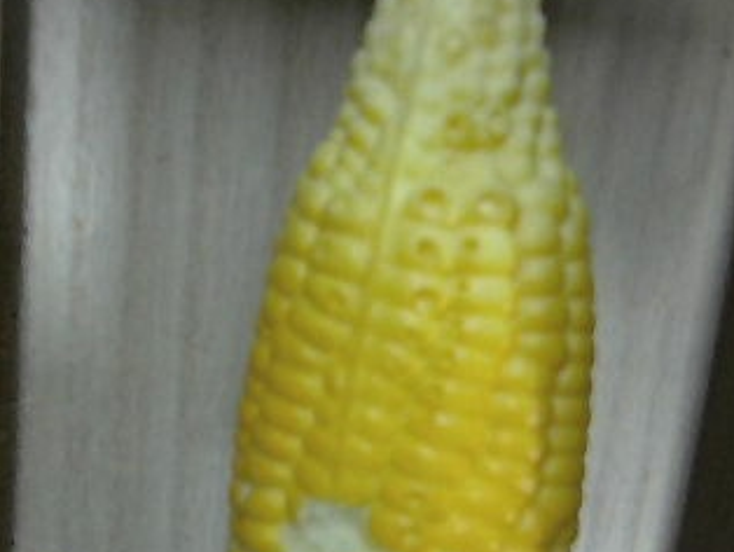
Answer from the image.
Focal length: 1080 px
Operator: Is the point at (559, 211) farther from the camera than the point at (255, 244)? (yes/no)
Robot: No.
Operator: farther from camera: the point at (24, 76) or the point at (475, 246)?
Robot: point at (24, 76)
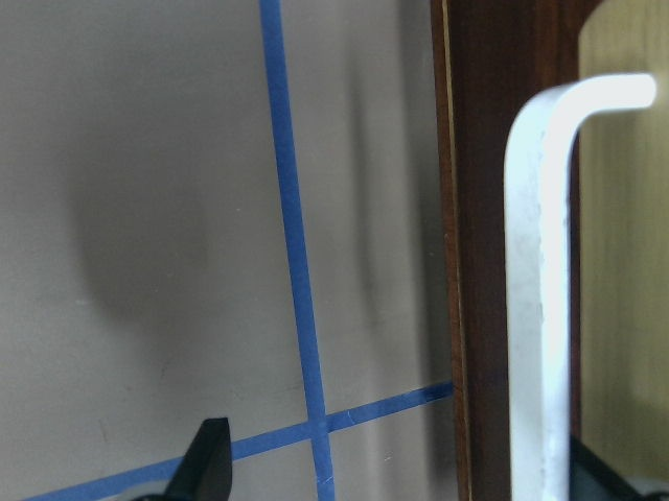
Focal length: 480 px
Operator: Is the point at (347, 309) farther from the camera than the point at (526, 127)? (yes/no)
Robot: Yes.
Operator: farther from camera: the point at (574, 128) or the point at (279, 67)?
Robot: point at (279, 67)
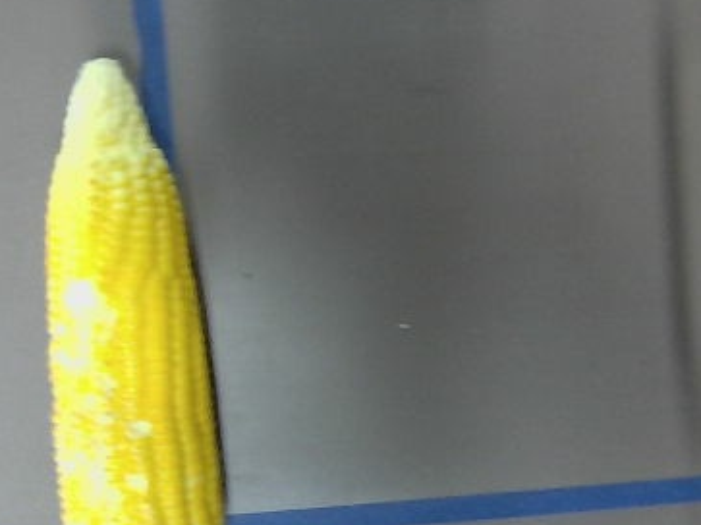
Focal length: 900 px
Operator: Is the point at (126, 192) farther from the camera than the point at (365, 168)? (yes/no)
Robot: No.
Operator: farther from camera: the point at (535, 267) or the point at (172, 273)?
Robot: point at (535, 267)
